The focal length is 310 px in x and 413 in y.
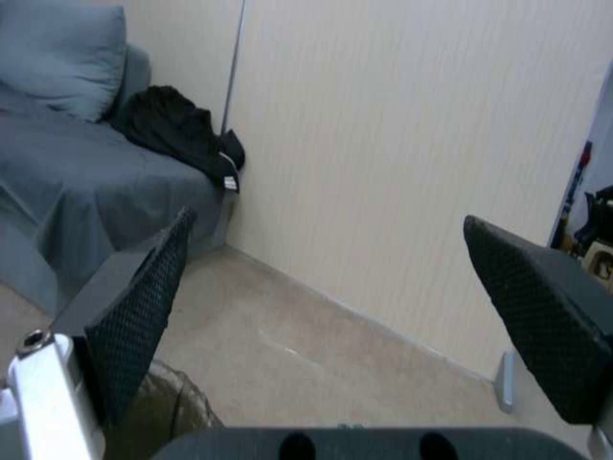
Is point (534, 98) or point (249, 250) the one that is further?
point (249, 250)

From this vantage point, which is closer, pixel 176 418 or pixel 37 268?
pixel 176 418

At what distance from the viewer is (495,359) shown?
1.183 meters

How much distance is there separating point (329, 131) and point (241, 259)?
0.575 m

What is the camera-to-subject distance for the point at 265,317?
1.101 metres

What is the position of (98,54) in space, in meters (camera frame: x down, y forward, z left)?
(-0.542, 1.251, 0.844)

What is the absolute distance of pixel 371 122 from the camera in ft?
4.019

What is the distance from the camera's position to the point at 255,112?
135.9 centimetres

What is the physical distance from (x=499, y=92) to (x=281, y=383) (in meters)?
1.028

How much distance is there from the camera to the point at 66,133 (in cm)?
97.6

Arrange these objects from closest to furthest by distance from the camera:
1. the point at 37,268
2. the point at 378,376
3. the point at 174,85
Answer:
the point at 37,268, the point at 378,376, the point at 174,85

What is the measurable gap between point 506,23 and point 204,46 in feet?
3.878

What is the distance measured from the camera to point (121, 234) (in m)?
0.812

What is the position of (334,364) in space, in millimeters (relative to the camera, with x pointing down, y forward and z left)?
(310, 994, -83)

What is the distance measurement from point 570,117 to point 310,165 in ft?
2.988

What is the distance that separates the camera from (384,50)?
117.9cm

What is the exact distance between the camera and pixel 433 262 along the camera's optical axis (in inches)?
47.92

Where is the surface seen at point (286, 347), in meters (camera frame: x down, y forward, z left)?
(0.269, 0.987, 0.067)

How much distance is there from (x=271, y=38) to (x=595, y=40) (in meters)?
1.118

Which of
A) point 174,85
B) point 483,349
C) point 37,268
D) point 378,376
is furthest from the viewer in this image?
point 174,85

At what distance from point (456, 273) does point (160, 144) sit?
3.872 ft

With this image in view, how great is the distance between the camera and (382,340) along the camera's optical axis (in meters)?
1.217

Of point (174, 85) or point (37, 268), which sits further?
point (174, 85)
